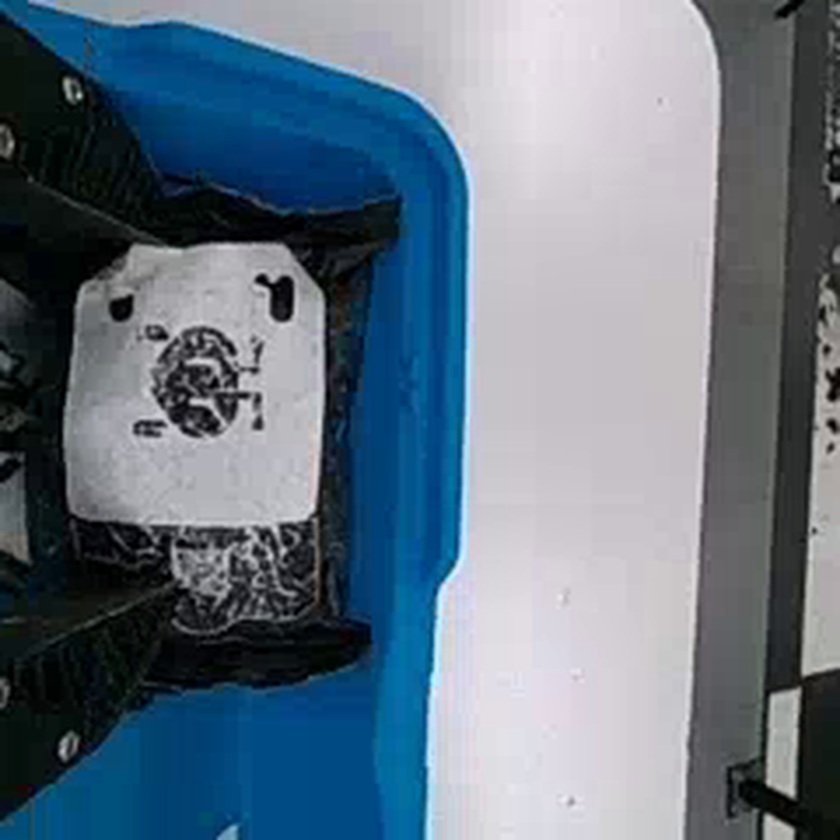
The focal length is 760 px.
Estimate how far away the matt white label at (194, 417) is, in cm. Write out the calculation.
Physical size ~ 6.1 cm
Edge pixels: (194, 250), (194, 523)
Apparent size = 523 - 250 = 273 px
Depth = focal length * physical size / apparent size = 760 * 6.1 / 273 = 17.0 cm
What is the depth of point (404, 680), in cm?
19.6
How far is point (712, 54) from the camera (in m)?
0.347
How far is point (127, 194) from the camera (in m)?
0.161
